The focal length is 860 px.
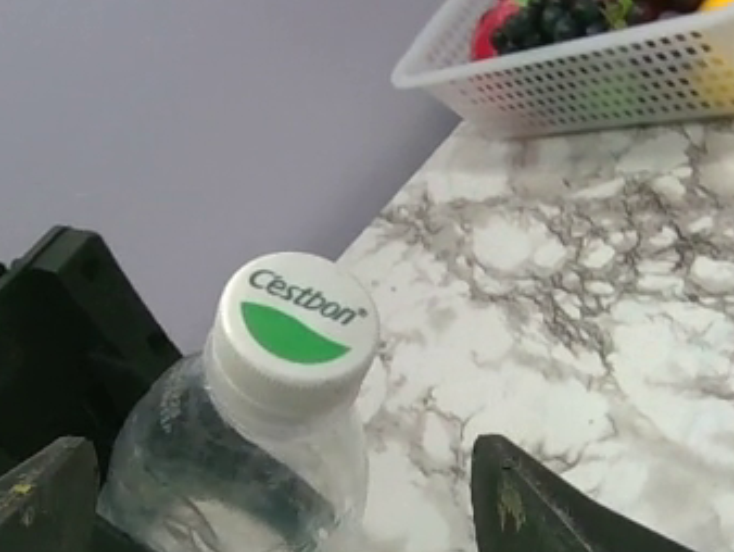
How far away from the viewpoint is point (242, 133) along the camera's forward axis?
0.793 m

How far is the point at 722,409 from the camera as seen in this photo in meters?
0.443

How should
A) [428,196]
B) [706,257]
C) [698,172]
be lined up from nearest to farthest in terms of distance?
[706,257] < [698,172] < [428,196]

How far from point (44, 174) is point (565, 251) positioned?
42.9cm

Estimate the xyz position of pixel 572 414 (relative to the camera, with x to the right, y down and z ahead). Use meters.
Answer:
(0.120, 0.082, 0.504)

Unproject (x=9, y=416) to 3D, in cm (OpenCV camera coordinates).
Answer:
(-10.6, 4.1, 24.3)

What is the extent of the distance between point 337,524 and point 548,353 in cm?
36.1

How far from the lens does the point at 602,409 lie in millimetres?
492

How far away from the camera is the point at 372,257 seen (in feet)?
2.569

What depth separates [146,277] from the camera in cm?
77.2

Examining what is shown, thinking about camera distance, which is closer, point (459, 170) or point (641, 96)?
point (641, 96)

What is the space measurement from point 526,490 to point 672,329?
1.379 feet

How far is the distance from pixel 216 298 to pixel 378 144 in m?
0.224

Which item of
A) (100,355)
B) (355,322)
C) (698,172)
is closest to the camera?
(355,322)

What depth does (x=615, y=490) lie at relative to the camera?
0.448 meters

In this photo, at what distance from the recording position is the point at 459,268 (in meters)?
0.684

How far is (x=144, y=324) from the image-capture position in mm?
267

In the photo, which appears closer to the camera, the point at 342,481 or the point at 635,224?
the point at 342,481

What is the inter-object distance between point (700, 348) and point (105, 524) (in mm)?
359

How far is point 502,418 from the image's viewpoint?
537 millimetres

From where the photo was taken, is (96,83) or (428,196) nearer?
(96,83)

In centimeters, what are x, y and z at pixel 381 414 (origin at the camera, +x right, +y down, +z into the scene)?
(1.0, 10.1, 61.6)

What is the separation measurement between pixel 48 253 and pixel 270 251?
57.6 centimetres
